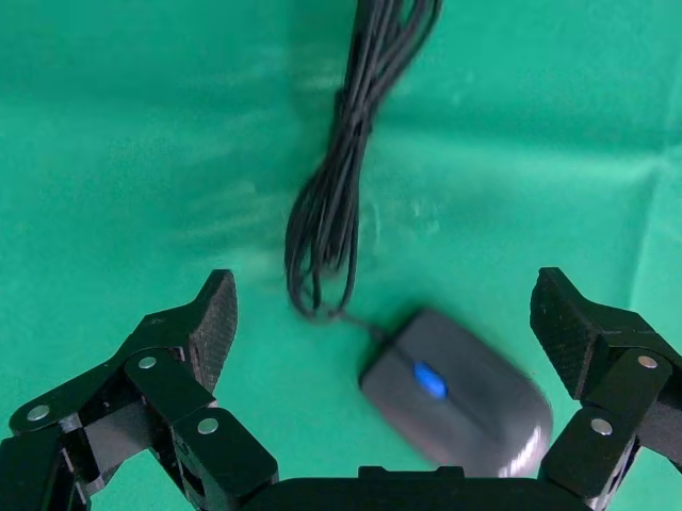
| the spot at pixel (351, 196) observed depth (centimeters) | 19.6 |
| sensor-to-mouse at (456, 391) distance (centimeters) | 22.0 |
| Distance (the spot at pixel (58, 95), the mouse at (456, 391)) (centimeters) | 20.7 |
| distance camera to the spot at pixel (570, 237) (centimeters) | 22.9 |
